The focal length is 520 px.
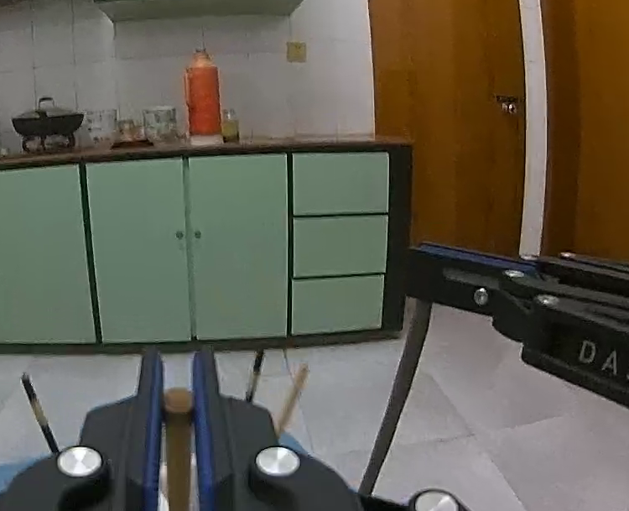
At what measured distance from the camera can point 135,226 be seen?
1772 millimetres

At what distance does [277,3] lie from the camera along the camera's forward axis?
1.959 meters

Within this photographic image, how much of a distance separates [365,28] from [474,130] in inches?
30.16

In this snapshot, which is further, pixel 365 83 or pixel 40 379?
pixel 365 83

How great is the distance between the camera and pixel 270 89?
2.284 meters

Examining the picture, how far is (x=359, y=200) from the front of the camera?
1.918 meters

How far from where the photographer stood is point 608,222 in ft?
7.699

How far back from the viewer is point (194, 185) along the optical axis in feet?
5.823

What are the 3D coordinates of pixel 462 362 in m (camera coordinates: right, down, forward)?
(0.595, 0.411, 1.943)

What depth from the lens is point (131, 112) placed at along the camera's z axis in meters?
2.169

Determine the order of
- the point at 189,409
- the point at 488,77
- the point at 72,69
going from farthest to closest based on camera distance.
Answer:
the point at 488,77 → the point at 72,69 → the point at 189,409

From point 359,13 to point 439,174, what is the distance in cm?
88.0

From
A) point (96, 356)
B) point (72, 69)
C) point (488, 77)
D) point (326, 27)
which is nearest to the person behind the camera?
point (96, 356)

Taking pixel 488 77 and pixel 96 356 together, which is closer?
pixel 96 356

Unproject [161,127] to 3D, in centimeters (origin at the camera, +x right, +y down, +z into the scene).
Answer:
(-55.0, -47.4, 179.2)

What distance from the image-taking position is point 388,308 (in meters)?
2.068

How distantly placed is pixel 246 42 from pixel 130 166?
0.900 meters

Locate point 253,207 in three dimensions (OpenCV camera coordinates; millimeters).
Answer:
(-217, -171, 1840)

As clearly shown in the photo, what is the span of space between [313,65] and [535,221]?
148.6 cm

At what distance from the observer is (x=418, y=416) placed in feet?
5.216

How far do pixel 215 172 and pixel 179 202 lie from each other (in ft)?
0.552

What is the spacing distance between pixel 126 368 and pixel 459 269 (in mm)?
1834

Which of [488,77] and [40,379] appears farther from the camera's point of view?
[488,77]
